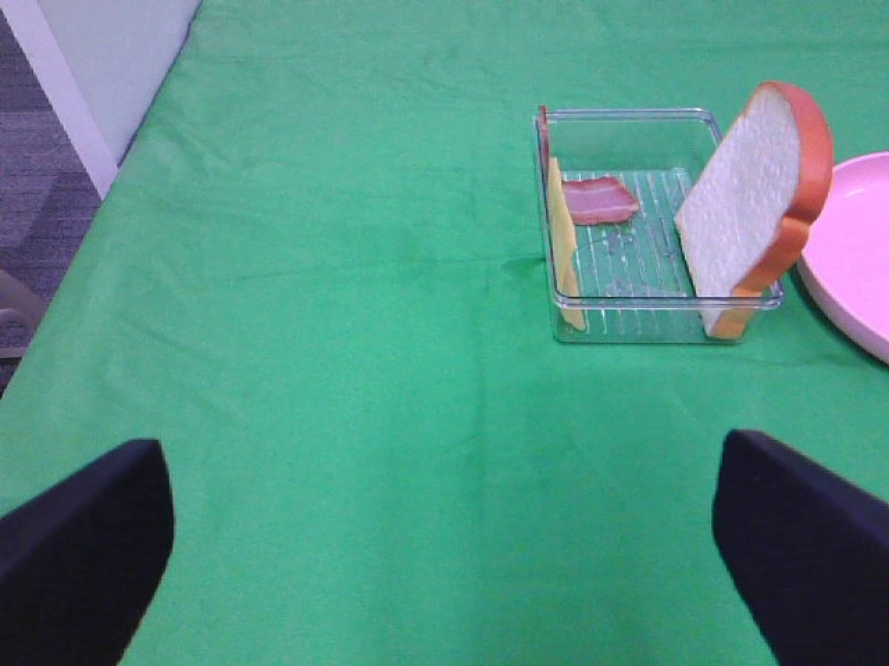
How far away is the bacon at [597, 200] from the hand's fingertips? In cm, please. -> 42.8 cm
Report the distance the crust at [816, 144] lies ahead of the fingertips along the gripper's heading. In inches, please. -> 10.2 in
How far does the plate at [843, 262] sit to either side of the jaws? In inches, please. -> right by 10.9 in
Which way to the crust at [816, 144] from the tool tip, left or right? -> right
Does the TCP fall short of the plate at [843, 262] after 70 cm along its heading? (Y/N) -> N
